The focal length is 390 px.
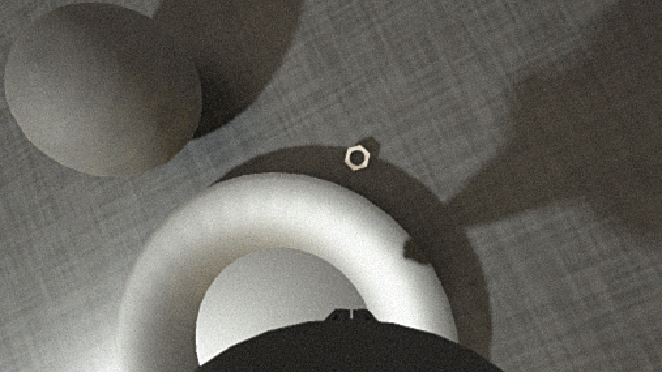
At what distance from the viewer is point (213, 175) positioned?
18.6cm

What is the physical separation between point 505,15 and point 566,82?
37 mm

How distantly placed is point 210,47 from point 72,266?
0.427 ft

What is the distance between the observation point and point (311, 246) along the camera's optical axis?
0.555ft

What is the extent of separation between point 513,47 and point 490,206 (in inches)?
2.59

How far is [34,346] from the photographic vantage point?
0.20 meters

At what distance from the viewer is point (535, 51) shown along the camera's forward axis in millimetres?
157

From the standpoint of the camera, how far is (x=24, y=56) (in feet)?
0.42

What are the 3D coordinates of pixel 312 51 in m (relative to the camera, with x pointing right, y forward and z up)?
(-0.008, 0.176, 0.061)

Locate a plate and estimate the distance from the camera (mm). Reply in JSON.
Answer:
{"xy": [263, 277], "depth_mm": 175}

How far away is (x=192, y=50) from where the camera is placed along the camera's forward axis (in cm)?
18.9

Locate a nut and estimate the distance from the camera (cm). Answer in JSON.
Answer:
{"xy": [351, 152], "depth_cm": 16.7}

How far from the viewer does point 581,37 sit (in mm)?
153

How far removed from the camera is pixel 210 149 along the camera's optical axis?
18.6 centimetres

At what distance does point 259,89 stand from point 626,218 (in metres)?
0.16

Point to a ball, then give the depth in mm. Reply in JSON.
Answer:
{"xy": [103, 89], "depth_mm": 129}

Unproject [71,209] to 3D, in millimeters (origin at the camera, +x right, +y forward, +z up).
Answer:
(-132, 202, -12)
